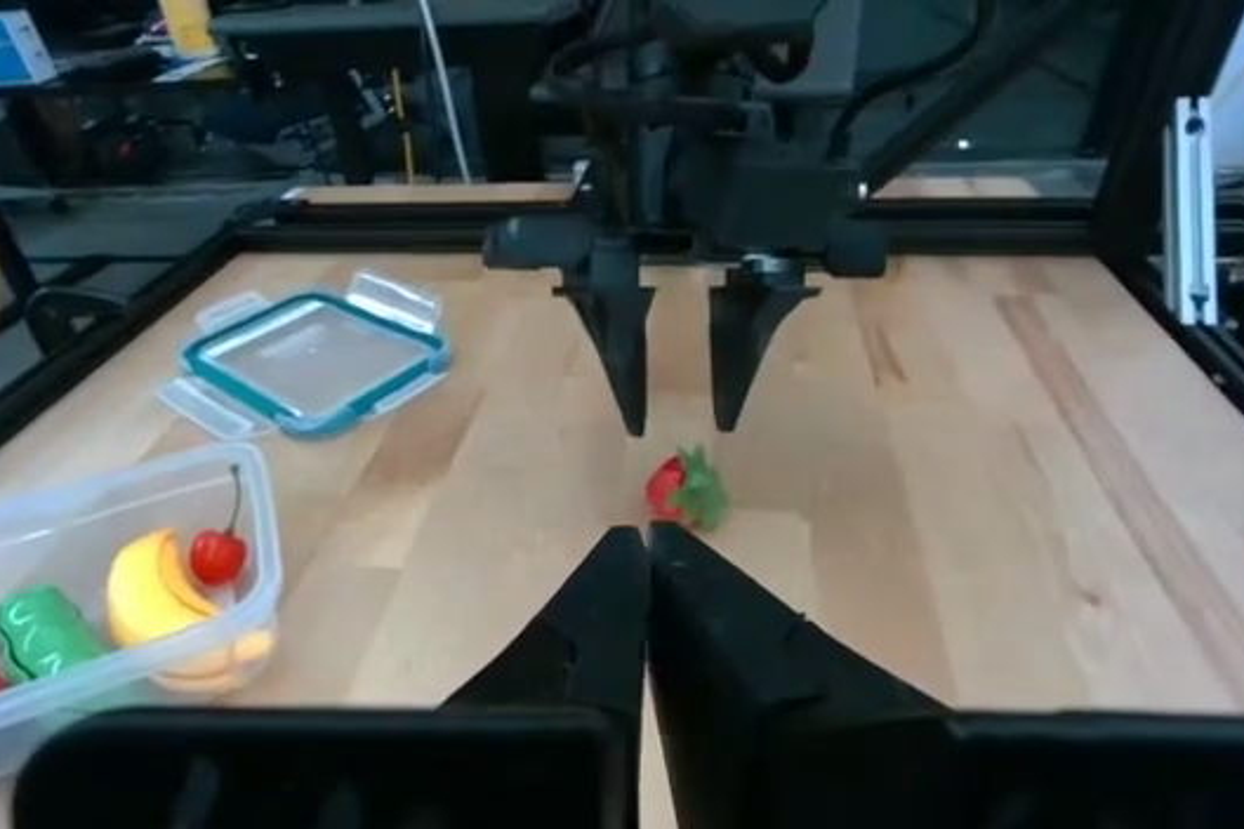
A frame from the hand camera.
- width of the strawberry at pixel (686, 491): 36 millimetres
